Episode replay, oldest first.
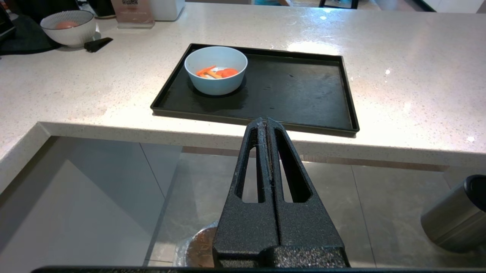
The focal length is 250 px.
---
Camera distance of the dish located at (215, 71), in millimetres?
517
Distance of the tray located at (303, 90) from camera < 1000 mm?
yes
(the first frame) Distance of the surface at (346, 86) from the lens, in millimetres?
494
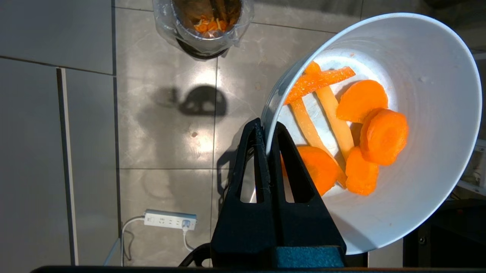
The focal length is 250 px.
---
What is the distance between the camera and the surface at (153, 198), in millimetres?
1017
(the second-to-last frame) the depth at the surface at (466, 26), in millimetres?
732
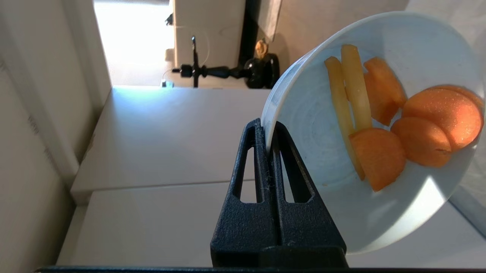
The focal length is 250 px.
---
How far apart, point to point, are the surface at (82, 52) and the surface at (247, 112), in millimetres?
388
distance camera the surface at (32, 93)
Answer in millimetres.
321
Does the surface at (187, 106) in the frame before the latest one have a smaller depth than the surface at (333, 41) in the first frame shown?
no
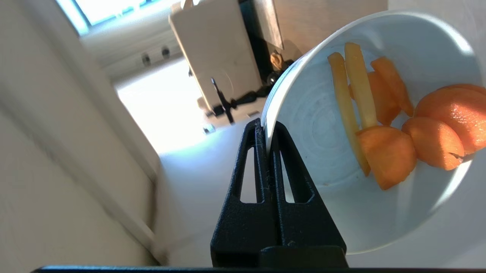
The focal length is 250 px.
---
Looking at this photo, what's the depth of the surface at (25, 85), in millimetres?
356
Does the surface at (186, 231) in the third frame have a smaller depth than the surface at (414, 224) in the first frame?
yes
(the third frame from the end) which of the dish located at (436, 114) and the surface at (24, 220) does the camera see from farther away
surface at (24, 220)
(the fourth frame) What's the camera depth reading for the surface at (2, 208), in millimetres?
267
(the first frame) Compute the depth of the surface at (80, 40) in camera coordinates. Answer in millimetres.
578
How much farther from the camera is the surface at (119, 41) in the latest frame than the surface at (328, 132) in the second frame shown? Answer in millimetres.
3663
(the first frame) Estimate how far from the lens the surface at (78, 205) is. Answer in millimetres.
566
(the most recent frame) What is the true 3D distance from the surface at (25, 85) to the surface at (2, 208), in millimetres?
186
